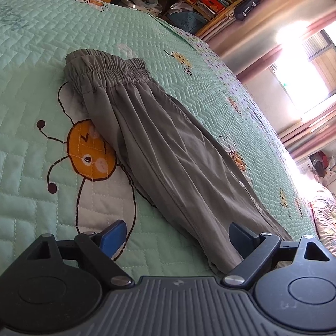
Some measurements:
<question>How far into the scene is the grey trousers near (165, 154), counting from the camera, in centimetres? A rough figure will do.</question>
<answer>Maybe 19 centimetres.</answer>
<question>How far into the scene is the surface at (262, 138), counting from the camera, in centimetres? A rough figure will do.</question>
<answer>Maybe 80 centimetres.</answer>
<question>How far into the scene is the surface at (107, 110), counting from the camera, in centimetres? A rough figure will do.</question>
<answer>Maybe 17 centimetres.</answer>
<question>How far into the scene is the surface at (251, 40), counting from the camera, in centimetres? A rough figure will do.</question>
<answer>Maybe 169 centimetres.</answer>
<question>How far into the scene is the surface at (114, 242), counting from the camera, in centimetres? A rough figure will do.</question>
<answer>Maybe 11 centimetres.</answer>
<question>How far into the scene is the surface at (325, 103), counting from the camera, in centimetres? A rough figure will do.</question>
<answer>Maybe 181 centimetres.</answer>
